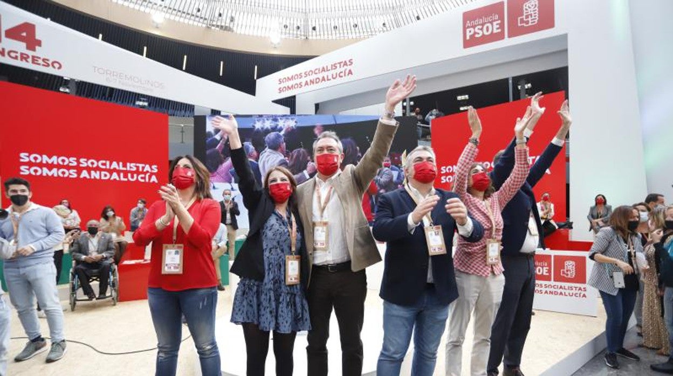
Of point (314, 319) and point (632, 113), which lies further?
point (632, 113)

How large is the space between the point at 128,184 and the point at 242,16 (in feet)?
21.1

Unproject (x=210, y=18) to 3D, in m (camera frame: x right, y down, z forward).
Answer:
(-3.61, -4.88, 11.45)

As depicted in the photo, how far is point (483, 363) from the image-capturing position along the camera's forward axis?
2.22 m

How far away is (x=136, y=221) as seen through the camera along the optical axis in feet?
23.5

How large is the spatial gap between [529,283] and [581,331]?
76.5 inches

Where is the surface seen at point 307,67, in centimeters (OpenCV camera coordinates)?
(-74, -305, 1005)

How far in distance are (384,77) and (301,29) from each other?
4.54m

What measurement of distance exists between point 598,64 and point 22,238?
730cm

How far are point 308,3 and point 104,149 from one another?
6803mm

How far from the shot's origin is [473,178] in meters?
2.32

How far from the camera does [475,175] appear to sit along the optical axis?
2.31m

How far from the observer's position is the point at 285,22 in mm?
11898

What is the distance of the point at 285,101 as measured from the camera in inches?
498

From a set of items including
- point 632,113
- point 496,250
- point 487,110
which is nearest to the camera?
point 496,250

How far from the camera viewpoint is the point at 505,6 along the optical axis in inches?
264

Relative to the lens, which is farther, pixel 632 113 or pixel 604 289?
pixel 632 113

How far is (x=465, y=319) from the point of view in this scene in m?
2.14

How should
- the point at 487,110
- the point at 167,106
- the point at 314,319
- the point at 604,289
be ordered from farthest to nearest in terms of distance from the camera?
the point at 167,106
the point at 487,110
the point at 604,289
the point at 314,319

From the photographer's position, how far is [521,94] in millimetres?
8461

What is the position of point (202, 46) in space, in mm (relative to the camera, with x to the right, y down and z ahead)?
(-3983, -4208, 11867)

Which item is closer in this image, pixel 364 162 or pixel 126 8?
pixel 364 162

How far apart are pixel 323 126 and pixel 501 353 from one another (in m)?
7.47
